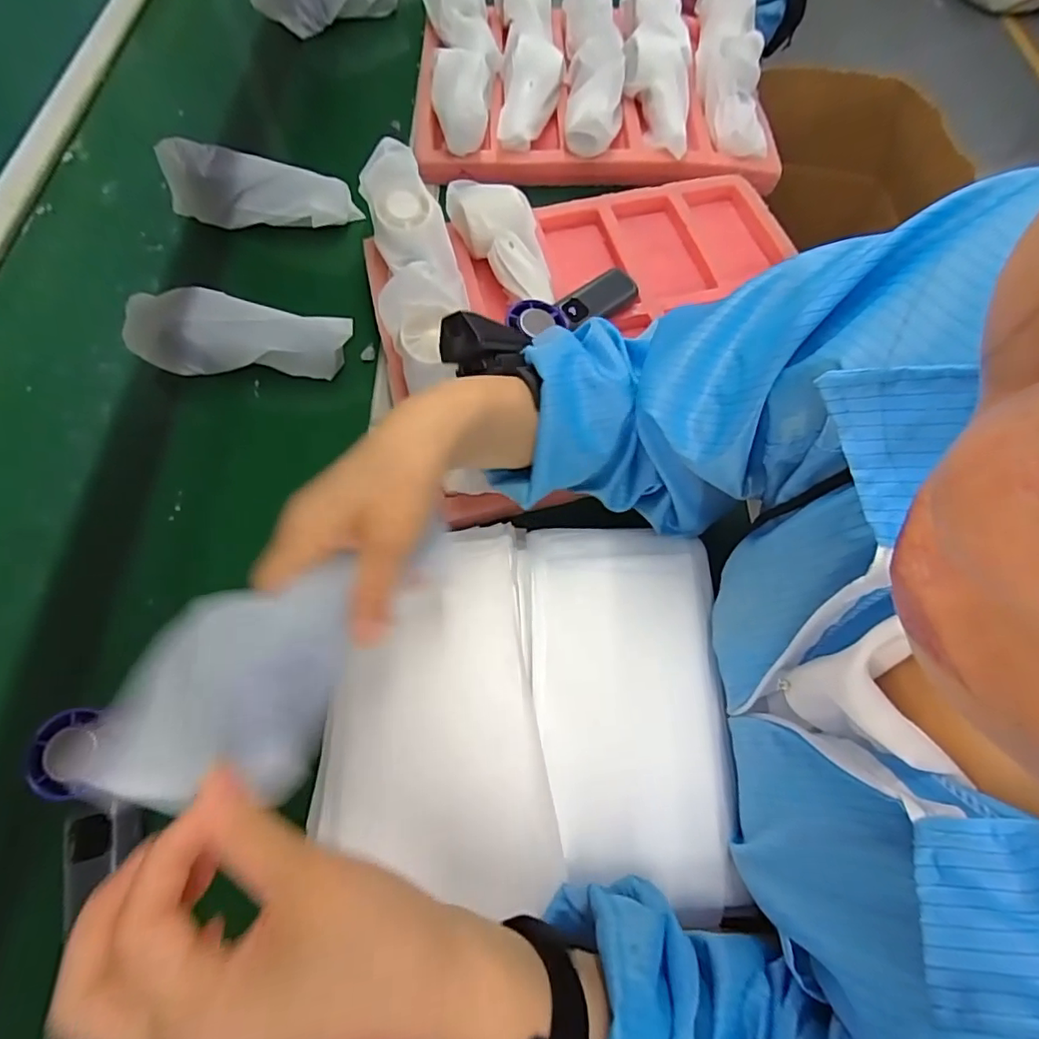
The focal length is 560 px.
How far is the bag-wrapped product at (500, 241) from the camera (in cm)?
55.6
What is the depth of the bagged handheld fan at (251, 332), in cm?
50.9
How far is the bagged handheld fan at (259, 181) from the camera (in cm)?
58.9
